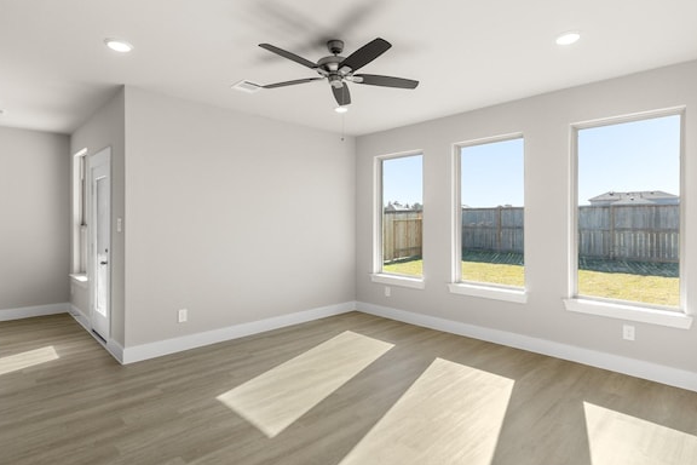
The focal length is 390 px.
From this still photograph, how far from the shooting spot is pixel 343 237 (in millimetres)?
5734

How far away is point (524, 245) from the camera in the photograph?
161 inches

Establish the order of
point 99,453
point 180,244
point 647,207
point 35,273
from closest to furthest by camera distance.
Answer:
point 99,453 → point 647,207 → point 180,244 → point 35,273

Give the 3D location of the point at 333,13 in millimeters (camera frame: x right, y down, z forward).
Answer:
(-92, -1353, 2391)

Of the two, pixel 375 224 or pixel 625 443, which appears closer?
pixel 625 443

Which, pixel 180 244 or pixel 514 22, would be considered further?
pixel 180 244

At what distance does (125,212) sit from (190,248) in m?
0.72

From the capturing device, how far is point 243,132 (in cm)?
457

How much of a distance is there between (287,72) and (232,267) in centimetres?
229

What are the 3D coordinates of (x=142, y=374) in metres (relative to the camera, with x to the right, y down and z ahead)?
(-1.80, 1.24, 3.42)

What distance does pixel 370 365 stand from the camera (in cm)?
364

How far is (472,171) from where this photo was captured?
467 cm

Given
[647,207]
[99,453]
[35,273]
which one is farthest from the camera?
[35,273]

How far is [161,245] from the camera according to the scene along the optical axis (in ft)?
12.9

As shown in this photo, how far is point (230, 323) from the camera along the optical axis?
447 centimetres

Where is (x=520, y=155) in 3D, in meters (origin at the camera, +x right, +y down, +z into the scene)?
(1.90, -0.85, 4.21)

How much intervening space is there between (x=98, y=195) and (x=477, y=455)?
4.62 meters

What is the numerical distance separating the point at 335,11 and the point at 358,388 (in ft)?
8.95

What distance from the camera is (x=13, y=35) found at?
2706 mm

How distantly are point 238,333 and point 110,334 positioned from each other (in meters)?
1.27

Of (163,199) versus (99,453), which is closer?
(99,453)

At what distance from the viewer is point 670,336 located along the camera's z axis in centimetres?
312

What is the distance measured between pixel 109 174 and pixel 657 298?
533 cm
